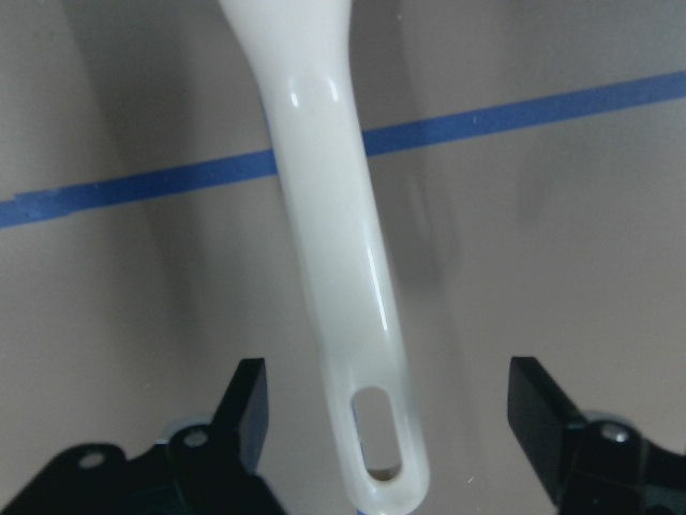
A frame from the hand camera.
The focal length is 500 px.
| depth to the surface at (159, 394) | 23 centimetres |
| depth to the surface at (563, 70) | 18 centimetres |
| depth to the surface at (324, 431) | 25 centimetres |
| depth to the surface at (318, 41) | 12 centimetres |
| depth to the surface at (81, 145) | 18 centimetres |
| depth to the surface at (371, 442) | 25 centimetres |
